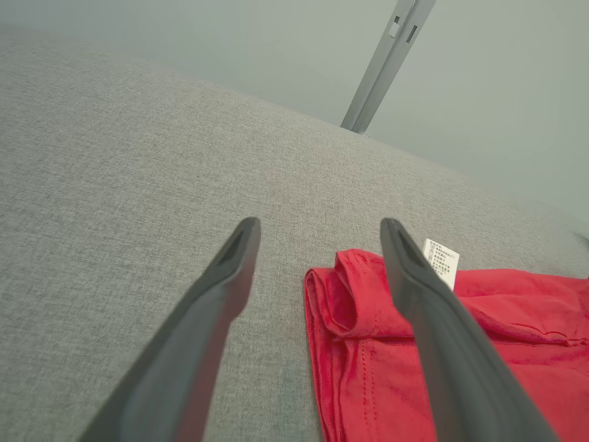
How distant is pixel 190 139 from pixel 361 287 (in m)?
0.18

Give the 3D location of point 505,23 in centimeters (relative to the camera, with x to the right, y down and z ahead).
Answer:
(40.4, -37.9, 52.2)

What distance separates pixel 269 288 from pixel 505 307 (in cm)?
16.1

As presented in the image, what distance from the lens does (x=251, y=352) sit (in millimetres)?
146

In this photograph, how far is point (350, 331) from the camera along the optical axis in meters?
0.15

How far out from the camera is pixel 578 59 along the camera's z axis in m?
0.56

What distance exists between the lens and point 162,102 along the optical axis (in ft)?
0.87

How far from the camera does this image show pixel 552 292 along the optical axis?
0.23 meters

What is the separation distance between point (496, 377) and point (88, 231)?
18.1cm

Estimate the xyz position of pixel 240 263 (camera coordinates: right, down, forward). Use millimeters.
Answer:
(-15, 12, 88)

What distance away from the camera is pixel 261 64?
0.58 meters

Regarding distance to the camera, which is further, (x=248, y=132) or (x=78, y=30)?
(x=78, y=30)

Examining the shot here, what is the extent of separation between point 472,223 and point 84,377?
33.3cm

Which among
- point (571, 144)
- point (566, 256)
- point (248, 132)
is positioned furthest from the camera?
point (571, 144)

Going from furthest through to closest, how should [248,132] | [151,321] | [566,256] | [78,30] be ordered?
[78,30], [566,256], [248,132], [151,321]

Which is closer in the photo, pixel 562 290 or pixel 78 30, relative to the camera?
pixel 562 290

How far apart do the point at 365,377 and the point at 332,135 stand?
258 millimetres

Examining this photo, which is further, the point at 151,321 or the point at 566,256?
the point at 566,256

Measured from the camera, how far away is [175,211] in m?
0.19

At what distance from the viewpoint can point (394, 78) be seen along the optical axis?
600 millimetres

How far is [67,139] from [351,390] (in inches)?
8.96

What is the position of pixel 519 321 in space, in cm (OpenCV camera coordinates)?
(15.1, 6.8, 19.0)

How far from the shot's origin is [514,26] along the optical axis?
0.53 meters
